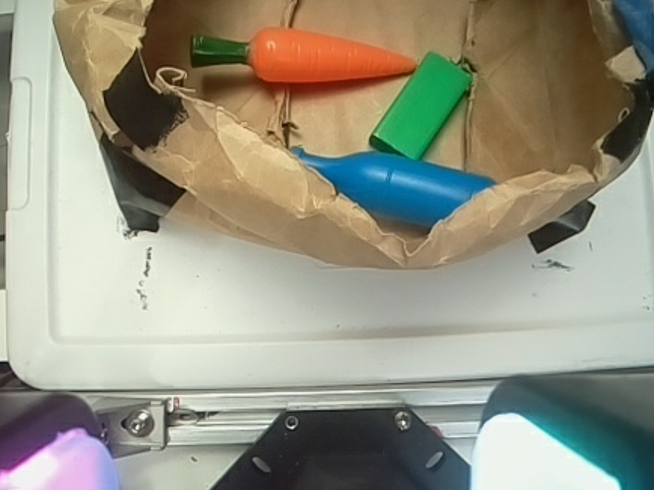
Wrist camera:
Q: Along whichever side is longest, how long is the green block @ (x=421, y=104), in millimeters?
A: 64 mm
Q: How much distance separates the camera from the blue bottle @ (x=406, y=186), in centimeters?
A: 26 cm
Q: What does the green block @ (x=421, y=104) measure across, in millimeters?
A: 31 mm
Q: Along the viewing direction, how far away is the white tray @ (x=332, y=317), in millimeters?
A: 289 mm
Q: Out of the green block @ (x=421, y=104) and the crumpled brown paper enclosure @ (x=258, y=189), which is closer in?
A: The crumpled brown paper enclosure
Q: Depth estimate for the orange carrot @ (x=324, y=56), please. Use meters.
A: 0.27 m
